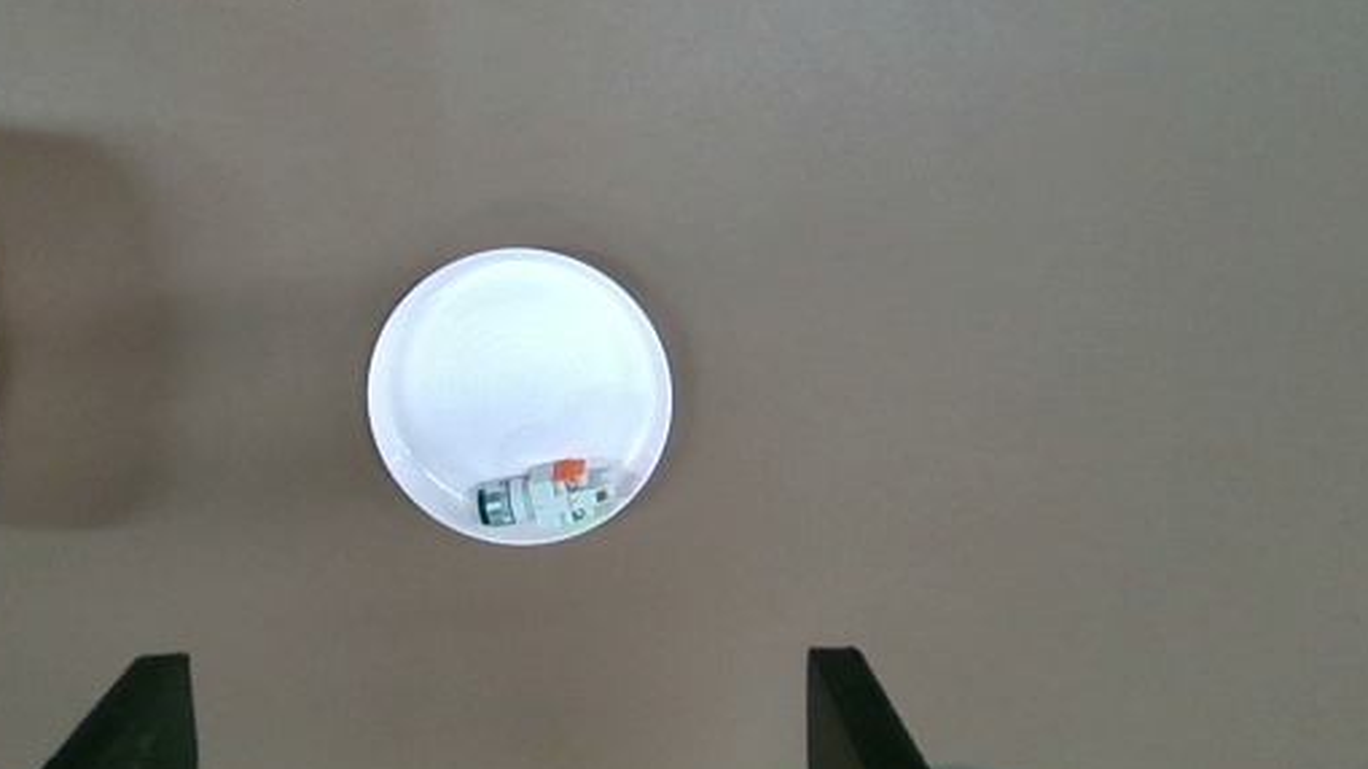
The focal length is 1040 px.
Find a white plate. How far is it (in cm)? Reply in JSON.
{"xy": [520, 361], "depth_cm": 63.8}
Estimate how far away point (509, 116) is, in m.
0.620
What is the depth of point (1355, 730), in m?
0.654
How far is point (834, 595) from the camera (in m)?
0.657
